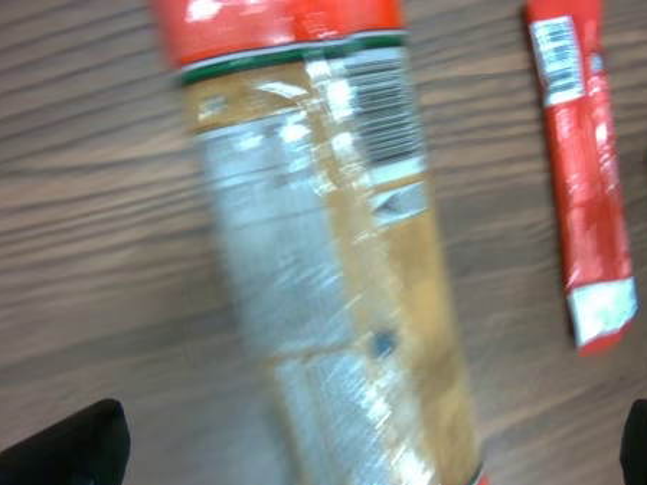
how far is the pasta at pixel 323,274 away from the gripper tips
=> 74 mm
